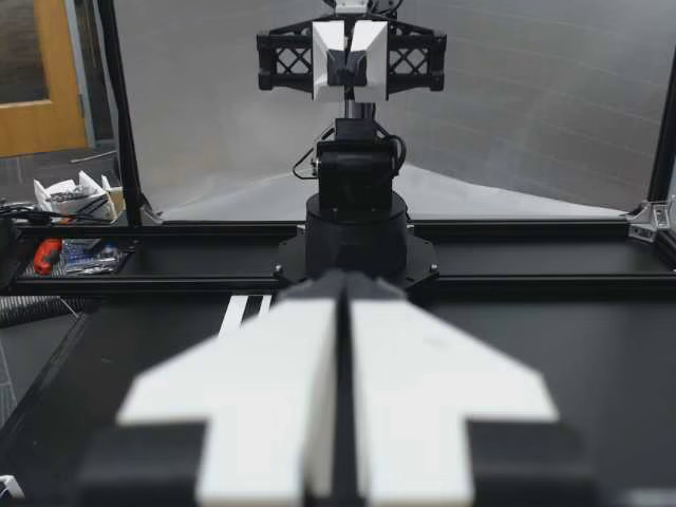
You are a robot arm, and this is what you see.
- please estimate depth for the surface at 82,249
Use a full sentence.
- The range from the camera to the surface at 82,249 is 98.8 cm.
- How far are the surface at 657,131 and the surface at 60,97 from each other? Use a full sentence.
- distance from the surface at 657,131 to the surface at 60,97 is roughly 224.6 cm
- Please report the distance between the lens and the surface at 121,320. Use a full sentence.
- The picture puts the surface at 121,320 at a depth of 75.7 cm.
